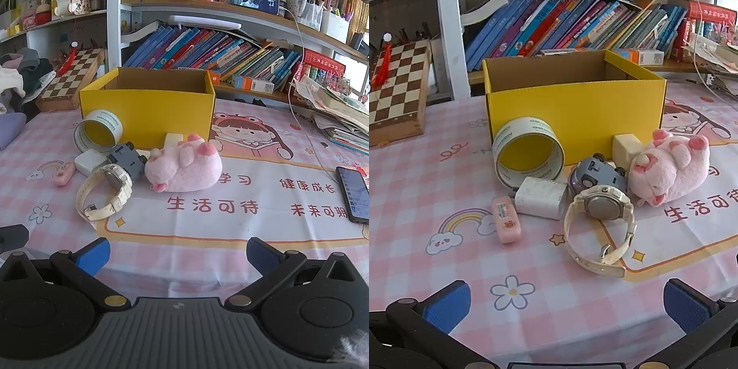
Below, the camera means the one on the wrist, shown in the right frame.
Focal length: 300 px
[request] Quick one: depth of the spot at <550, 58>? Answer in inches.
[reply] 20.4 in.
[request] What is the depth value of the white wristwatch located at <604, 206>? Answer in inches.
[reply] 11.8 in.
[request] Compared to the small pink case located at <508, 219>, how much farther from the lens is the chessboard located at <394, 88>? Answer in inches.
[reply] 8.7 in.
[request] what's the real distance the white charger block located at <539, 197> to the pale cream block located at <627, 148>
Answer in inches.
[reply] 5.3 in.
